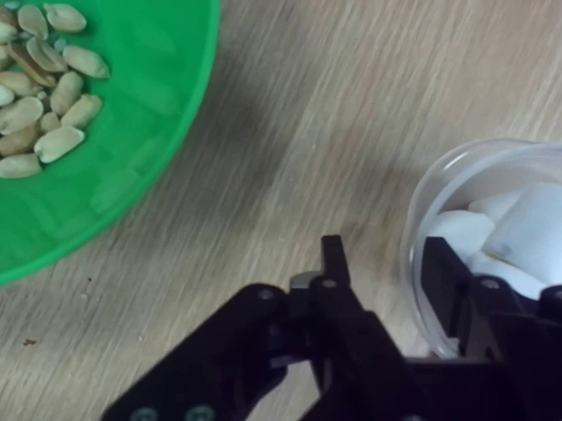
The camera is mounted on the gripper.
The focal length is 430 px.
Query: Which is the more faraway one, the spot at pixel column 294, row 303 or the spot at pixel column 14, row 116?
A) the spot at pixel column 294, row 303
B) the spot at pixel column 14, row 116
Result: B) the spot at pixel column 14, row 116
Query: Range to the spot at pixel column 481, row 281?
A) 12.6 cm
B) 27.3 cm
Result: A) 12.6 cm
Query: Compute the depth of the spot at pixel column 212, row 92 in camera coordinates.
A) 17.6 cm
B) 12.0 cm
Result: A) 17.6 cm
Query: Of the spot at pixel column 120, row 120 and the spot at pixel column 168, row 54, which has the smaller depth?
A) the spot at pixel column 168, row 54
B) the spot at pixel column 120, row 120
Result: A) the spot at pixel column 168, row 54
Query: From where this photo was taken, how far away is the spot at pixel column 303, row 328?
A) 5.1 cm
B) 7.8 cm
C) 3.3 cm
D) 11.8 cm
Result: D) 11.8 cm
